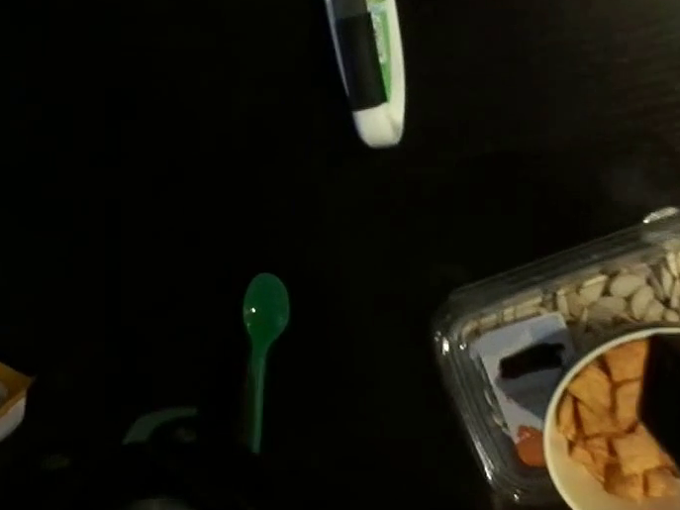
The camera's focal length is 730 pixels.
**Question:** Not the pixel distance, the real one: how far is the point at <446, 329> from the point at <289, 293>?
**Answer:** Approx. 5.0 inches

**Question:** Could you tell me how far apart the point at <484, 256> and the point at <644, 135> really are?
**Answer:** Approx. 4.6 inches

**Question:** Guess how far the point at <289, 293> is from the lens.
**Answer:** Approx. 19.7 inches

**Question:** depth from camera for the point at <484, 256>
**Answer:** Approx. 18.5 inches

**Question:** Estimate the distance that separates the point at <448, 178> and the point at <290, 9>.
**Answer:** Approx. 5.7 inches

**Question:** the camera and the point at <290, 9> less than 10 inches apart? Yes or no?
**Answer:** No

**Question:** How far back from the lens is the point at <448, 178>?
**Answer:** Approx. 18.1 inches

**Question:** If I'm looking through this camera, how far away is the point at <644, 135>?
**Answer:** Approx. 17.0 inches

